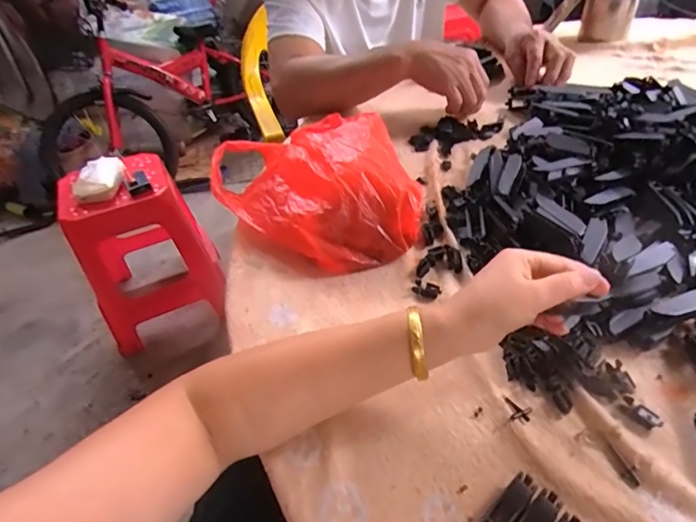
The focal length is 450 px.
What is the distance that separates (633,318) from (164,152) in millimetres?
1746

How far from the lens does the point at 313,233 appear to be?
0.476 m

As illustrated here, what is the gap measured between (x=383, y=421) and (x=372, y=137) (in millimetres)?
315

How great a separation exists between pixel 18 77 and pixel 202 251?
0.802m

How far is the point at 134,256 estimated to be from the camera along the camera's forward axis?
5.071 feet

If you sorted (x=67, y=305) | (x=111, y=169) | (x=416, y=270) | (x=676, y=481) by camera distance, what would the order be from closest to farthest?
1. (x=676, y=481)
2. (x=416, y=270)
3. (x=111, y=169)
4. (x=67, y=305)

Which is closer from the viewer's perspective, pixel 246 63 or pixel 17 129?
pixel 246 63

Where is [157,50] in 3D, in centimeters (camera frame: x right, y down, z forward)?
(-65.3, -73.0, 161.7)

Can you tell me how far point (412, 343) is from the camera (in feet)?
1.007

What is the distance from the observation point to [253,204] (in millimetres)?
527

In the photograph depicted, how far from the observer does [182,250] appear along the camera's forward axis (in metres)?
1.316

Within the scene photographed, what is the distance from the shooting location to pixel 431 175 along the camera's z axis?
0.570 meters

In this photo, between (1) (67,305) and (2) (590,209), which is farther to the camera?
(1) (67,305)

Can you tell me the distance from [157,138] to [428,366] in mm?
1683

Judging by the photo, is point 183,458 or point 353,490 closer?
point 183,458

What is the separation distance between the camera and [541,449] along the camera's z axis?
0.320 m

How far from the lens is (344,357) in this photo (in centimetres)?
32.6

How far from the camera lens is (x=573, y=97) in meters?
0.622

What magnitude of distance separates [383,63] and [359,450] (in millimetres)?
527

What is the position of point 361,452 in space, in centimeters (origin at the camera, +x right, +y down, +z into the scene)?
(1.1, 14.8, 34.2)

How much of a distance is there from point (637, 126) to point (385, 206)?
1.046ft

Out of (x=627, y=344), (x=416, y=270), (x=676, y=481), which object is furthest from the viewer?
(x=416, y=270)

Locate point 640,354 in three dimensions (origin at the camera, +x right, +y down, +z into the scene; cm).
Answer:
(25.1, 8.0, 36.2)
